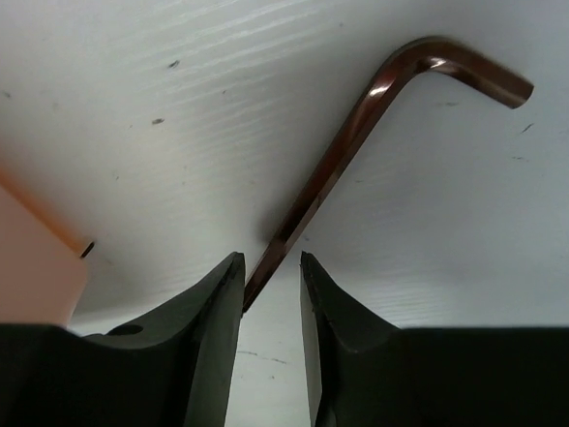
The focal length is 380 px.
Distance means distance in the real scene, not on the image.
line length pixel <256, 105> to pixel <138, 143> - 1.8 in.
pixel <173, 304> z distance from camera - 3.7 in.
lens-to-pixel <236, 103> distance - 4.8 in.
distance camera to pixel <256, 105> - 4.8 in.
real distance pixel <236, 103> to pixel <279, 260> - 2.8 in.
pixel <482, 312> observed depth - 7.3 in.
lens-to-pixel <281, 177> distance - 5.5 in.
